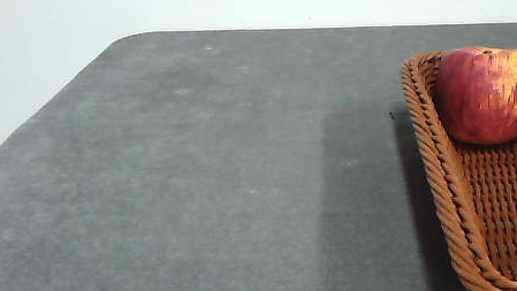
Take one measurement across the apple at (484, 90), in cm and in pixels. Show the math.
Physical size ~ 6.8 cm
Endpoints: (484, 47), (484, 144)
Size in pixels = 144 - 47 = 97 px
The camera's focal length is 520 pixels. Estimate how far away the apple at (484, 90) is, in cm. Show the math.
Depth = focal length * physical size / size in pixels = 520 * 6.8 / 97 = 36.5 cm
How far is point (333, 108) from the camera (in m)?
0.490
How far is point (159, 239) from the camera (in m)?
0.334
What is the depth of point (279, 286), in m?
0.295
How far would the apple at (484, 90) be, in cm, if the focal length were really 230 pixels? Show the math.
Depth = focal length * physical size / size in pixels = 230 * 6.8 / 97 = 16.1 cm
